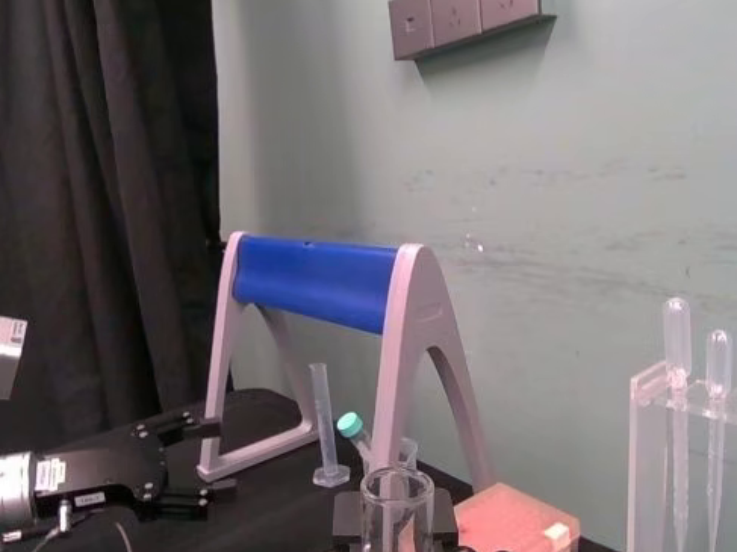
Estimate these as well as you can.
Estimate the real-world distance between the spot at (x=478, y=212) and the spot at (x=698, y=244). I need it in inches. 12.2 inches
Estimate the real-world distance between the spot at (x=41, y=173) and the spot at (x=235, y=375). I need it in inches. 28.2 inches
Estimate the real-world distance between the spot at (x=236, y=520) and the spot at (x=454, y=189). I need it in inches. 22.2 inches
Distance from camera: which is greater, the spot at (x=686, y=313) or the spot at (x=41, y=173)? the spot at (x=41, y=173)
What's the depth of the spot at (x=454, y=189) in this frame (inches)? 36.0 inches
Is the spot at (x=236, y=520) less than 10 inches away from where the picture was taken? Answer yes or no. no
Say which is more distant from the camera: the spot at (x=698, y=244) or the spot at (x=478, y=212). the spot at (x=478, y=212)
